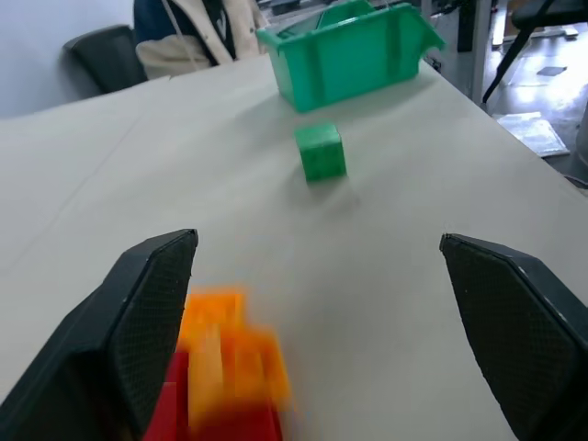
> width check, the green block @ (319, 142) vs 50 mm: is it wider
no
